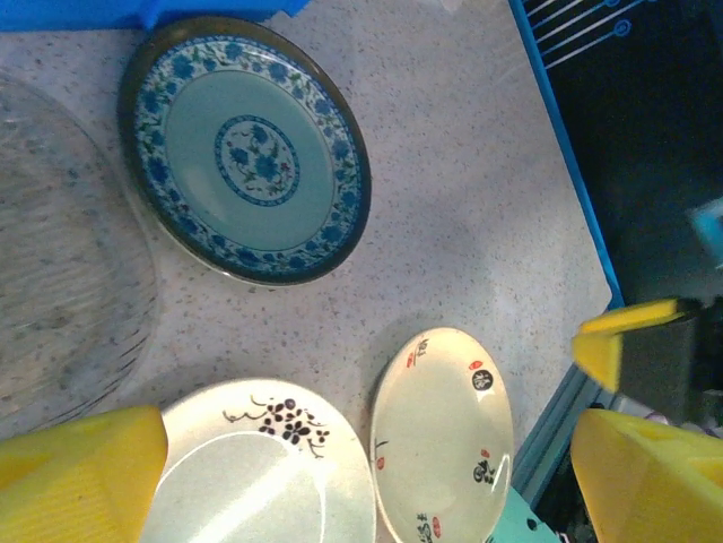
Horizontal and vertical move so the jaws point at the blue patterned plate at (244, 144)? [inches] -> Left 2.8 inches / up 0.9 inches.
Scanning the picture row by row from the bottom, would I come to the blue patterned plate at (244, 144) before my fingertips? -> No.
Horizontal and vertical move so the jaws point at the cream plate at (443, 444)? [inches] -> Right 2.2 inches / down 7.2 inches.
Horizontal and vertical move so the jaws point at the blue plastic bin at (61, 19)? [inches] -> Left 5.3 inches / up 3.3 inches.
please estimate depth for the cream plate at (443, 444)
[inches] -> Approximately 12.5 inches.
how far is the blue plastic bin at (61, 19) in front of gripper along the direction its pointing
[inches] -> Approximately 5.8 inches.
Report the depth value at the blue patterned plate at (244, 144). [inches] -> Approximately 9.7 inches.
